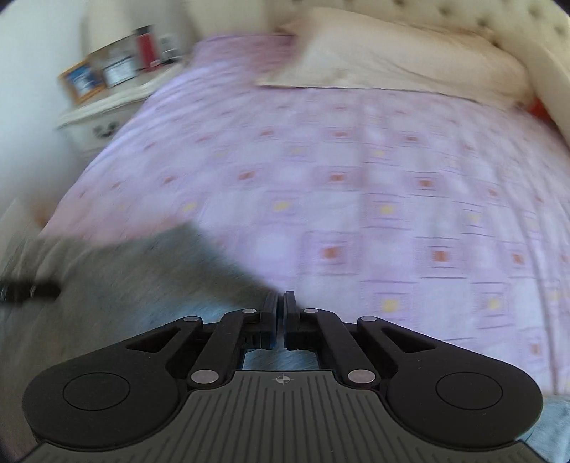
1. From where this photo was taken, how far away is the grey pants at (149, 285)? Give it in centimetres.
20.2 centimetres.
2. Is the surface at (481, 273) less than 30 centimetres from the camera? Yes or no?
Yes.
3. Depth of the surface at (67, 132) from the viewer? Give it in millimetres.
713 millimetres.
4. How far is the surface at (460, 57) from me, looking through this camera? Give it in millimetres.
420 millimetres.
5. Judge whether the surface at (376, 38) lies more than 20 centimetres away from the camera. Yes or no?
Yes.
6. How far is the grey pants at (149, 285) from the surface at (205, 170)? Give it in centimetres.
16.1 centimetres.
